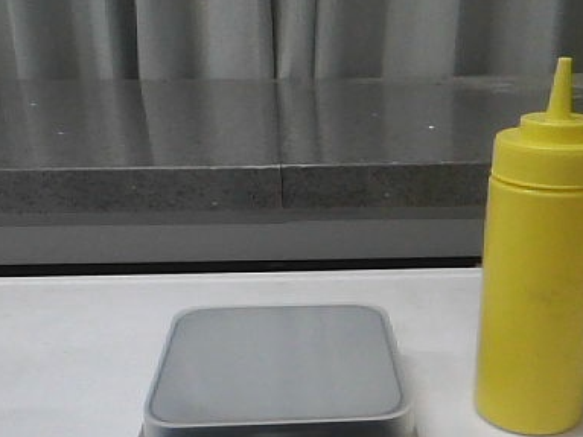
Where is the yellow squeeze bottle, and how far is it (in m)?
(553, 177), 0.368 m
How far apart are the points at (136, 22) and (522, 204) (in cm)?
101.8
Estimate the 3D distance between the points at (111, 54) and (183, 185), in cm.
70.1
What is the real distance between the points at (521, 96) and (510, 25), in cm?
11.7
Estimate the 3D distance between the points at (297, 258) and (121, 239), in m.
0.158
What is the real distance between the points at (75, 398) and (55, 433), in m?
0.038
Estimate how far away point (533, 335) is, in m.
0.400
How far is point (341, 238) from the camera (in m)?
0.673
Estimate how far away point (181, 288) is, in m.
0.627
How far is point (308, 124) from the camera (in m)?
1.232
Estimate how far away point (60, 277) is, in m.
0.648
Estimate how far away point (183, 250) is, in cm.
67.0
